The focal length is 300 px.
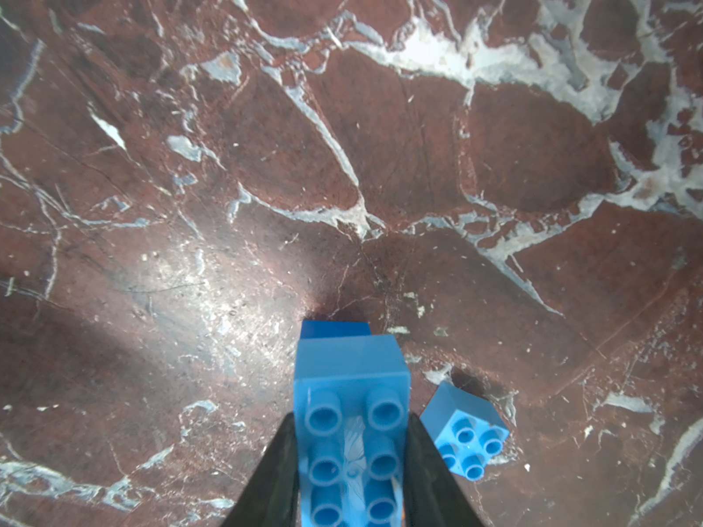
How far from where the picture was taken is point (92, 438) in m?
0.150

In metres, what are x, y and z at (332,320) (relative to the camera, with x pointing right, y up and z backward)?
(-0.009, -0.025, -0.142)

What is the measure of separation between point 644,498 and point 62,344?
0.349m

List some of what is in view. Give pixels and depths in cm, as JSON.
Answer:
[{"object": "loose blue brick", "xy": [458, 410], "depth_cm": 14.1}, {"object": "long blue brick", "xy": [345, 360], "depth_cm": 8.5}]

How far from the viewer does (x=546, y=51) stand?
0.115 m

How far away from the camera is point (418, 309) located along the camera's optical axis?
144 millimetres

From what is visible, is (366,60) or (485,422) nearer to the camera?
(366,60)

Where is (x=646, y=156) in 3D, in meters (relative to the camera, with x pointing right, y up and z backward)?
(0.131, 0.044, -0.131)

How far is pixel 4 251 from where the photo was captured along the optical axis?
12.1 centimetres

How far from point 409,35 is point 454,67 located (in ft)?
0.068

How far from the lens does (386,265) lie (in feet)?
0.446

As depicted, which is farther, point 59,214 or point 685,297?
point 685,297

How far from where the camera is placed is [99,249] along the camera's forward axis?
0.124 metres

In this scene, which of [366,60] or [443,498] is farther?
[366,60]

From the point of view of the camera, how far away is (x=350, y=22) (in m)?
0.107

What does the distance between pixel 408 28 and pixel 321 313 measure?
0.374 feet

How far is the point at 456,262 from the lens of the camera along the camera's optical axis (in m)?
0.138

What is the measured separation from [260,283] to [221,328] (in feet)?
0.094
